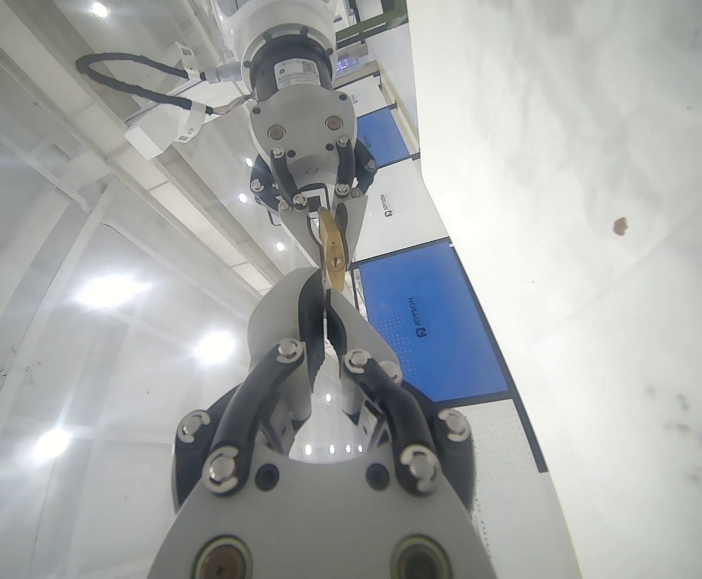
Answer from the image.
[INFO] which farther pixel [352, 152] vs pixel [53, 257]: pixel [53, 257]
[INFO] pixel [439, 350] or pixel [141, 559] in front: pixel [439, 350]
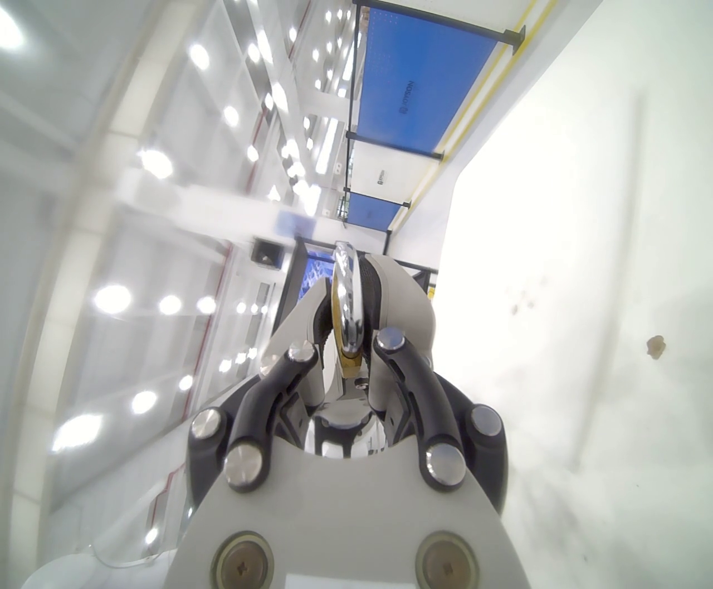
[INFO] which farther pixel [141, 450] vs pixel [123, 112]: pixel [141, 450]
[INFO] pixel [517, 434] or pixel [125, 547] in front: pixel [517, 434]
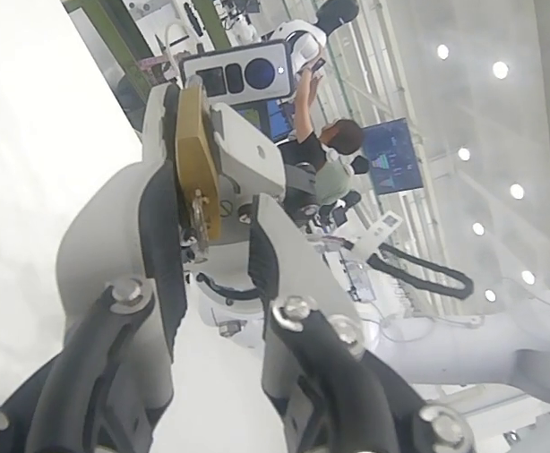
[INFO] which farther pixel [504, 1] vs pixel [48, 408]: pixel [504, 1]
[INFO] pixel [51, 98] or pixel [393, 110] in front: pixel [51, 98]
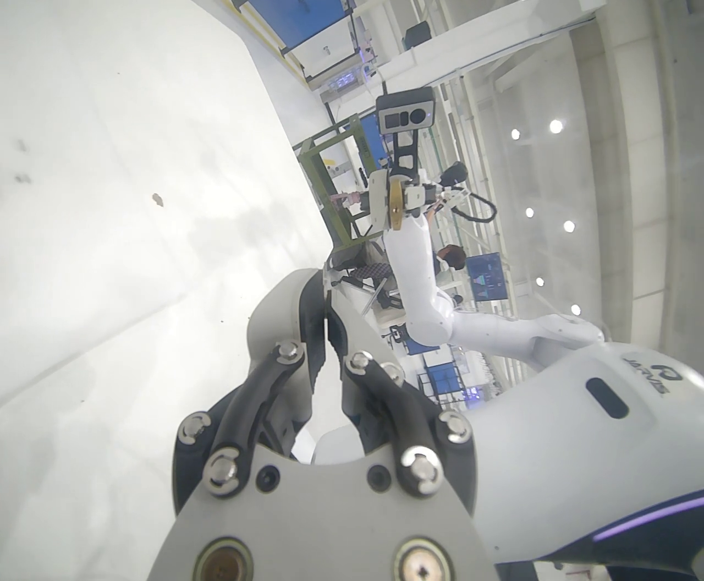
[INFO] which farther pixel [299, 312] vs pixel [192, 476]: pixel [299, 312]
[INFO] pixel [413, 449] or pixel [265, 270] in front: pixel [413, 449]
